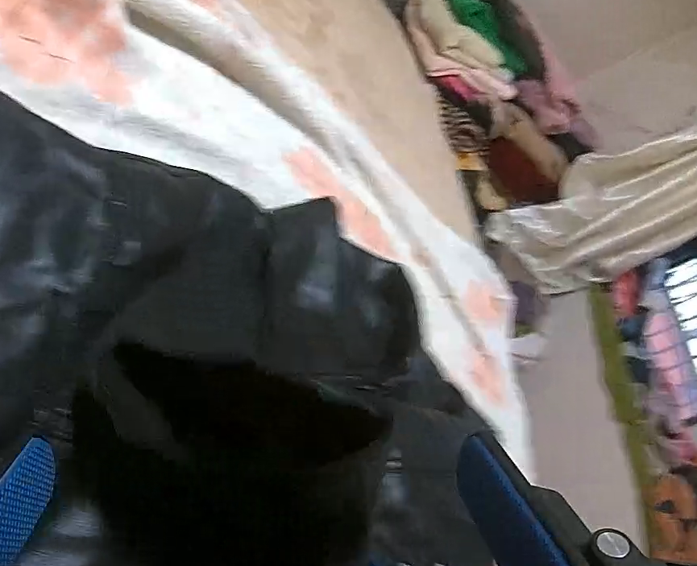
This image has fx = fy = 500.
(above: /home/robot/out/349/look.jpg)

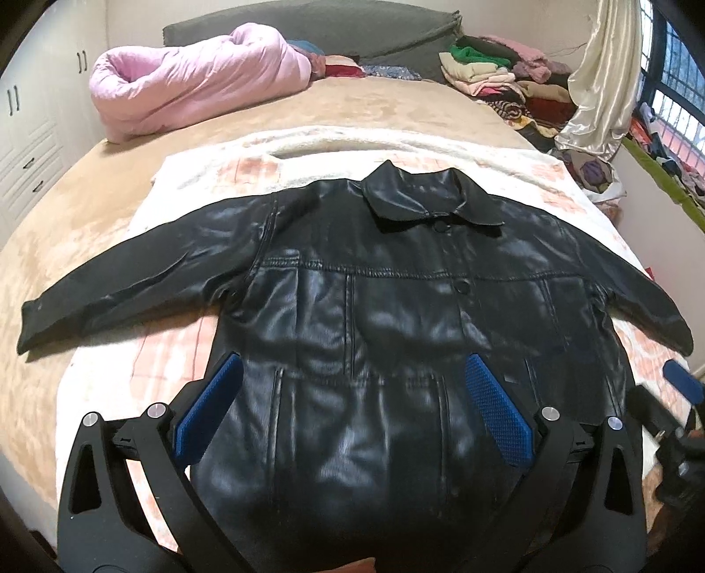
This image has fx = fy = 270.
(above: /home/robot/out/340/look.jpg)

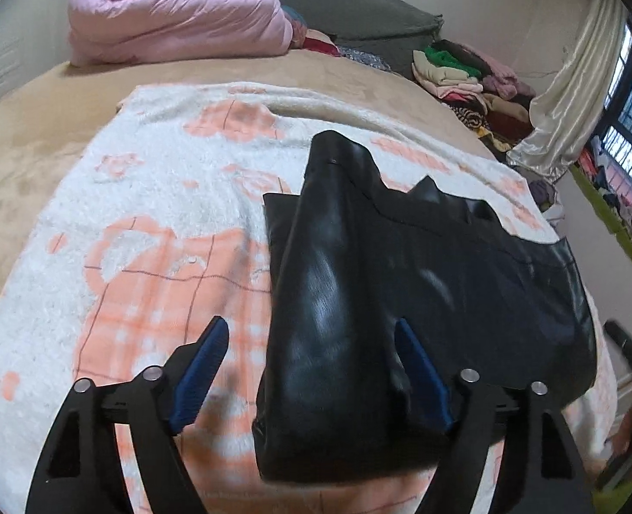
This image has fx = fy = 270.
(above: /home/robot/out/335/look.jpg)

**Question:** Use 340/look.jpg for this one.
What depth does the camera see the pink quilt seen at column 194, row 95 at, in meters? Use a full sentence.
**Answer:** From the lens, the pink quilt seen at column 194, row 95 is about 0.617 metres away.

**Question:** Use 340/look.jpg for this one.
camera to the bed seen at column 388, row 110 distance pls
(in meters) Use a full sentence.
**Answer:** The camera sees the bed seen at column 388, row 110 at a depth of 0.740 metres.

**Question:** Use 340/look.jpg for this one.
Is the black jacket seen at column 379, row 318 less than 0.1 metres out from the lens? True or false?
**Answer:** false

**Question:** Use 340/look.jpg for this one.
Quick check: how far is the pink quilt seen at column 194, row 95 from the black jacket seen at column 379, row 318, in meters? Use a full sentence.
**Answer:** The 3D distance between the pink quilt seen at column 194, row 95 and the black jacket seen at column 379, row 318 comes to 0.910 metres.

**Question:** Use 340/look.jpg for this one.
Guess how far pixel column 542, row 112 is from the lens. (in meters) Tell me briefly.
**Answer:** The depth of pixel column 542, row 112 is 1.147 metres.

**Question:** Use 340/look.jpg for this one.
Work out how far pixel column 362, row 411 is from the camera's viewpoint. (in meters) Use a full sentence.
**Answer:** Looking through the camera, pixel column 362, row 411 is about 0.179 metres away.

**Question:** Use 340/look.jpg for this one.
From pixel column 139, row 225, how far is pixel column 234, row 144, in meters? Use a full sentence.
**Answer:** A straight line from pixel column 139, row 225 to pixel column 234, row 144 would be 0.264 metres long.

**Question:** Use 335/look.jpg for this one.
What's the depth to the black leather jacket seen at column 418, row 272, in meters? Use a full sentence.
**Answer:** The black leather jacket seen at column 418, row 272 has a depth from the camera of 0.195 metres.

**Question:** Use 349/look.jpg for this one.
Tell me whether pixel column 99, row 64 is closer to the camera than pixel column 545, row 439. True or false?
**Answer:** true

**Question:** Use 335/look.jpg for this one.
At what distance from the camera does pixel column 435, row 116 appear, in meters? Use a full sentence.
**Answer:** Measured from the camera, pixel column 435, row 116 is 0.842 metres away.

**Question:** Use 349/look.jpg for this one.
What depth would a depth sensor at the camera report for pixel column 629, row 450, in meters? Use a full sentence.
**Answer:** Pixel column 629, row 450 appears at a camera distance of 1.600 metres.

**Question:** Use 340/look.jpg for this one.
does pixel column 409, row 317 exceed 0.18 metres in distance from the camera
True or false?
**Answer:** true

